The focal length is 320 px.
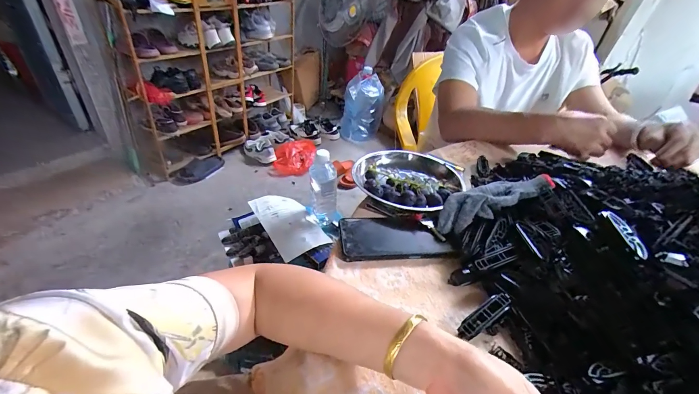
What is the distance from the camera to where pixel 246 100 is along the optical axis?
7.257 feet

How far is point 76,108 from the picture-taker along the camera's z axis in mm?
1859

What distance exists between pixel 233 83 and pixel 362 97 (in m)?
0.89

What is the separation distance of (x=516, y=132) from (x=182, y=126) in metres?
1.85

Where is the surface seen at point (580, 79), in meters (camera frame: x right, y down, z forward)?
(0.686, -0.349, 0.962)

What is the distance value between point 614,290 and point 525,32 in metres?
0.82

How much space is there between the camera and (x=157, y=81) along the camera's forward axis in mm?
1772

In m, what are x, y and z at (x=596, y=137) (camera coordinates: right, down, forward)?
(0.484, -0.117, 0.635)

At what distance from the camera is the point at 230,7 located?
73.29 inches

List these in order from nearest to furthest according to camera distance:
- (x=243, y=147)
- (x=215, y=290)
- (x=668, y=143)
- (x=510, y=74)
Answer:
(x=215, y=290)
(x=668, y=143)
(x=510, y=74)
(x=243, y=147)

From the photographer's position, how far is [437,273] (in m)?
0.42

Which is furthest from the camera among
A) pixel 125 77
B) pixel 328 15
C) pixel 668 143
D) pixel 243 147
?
pixel 328 15

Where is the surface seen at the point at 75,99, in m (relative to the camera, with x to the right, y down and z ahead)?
(-1.537, -0.547, 1.819)

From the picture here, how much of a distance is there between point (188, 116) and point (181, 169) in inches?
13.62

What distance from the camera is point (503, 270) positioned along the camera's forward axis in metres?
0.39

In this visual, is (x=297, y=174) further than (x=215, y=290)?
Yes

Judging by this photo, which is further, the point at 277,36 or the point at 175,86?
the point at 277,36

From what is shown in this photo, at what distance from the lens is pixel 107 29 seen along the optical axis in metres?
1.58

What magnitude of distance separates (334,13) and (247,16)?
0.82m

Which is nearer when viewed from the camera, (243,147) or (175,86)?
(175,86)

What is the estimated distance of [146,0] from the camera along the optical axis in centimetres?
155.9

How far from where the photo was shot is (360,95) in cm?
233.4

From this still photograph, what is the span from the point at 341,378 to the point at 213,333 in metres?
0.12
